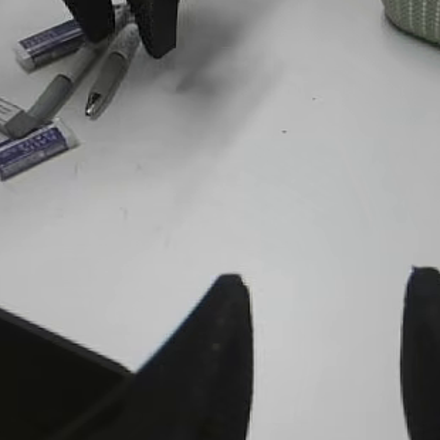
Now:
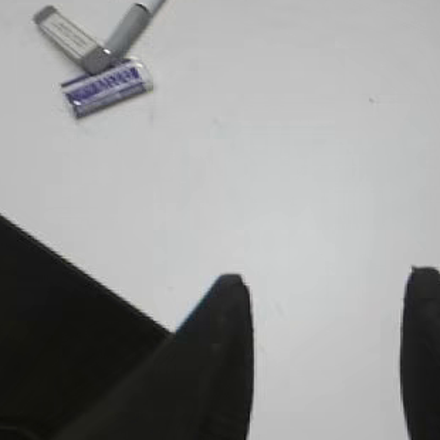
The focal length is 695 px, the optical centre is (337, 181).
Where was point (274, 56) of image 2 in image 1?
[192, 105]
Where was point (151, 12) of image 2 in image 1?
[73, 81]
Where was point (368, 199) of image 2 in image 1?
[292, 216]
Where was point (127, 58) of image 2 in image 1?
[49, 121]
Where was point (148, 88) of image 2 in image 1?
[72, 145]
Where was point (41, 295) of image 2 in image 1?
out of view
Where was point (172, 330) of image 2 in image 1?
[111, 358]
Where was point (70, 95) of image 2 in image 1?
out of view
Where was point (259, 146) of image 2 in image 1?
[184, 183]
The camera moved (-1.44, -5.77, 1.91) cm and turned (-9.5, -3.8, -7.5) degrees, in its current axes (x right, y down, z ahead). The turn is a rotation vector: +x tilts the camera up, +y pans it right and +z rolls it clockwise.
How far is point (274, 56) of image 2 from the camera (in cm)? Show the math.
In image 1: (192, 105)
Lens distortion: small
Without the rotation = (192, 105) rotated by (9.5, 3.8, 7.5) degrees = (254, -29)
Shift in y = -29 - 56 = -85 px
Pixels from centre = -29 - 181 = -210 px
Depth = (focal length * move down - pixels from centre * move ahead) / shift = (695 * (-5.77) - (-210) * 1.91) / (-85) = (-4010.15 - (-401.1)) / (-85) = -3609.05 / (-85) = 42.5 cm
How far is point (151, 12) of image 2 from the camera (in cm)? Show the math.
In image 1: (73, 81)
Lens distortion: small
Without the rotation = (73, 81) rotated by (9.5, 3.8, 7.5) degrees = (138, -69)
Shift in y = -69 - 12 = -81 px
Pixels from centre = -69 - 181 = -250 px
Depth = (focal length * move down - pixels from centre * move ahead) / shift = (695 * (-5.77) - (-250) * 1.91) / (-81) = (-4010.15 - (-477.5)) / (-81) = -3532.65 / (-81) = 43.6 cm
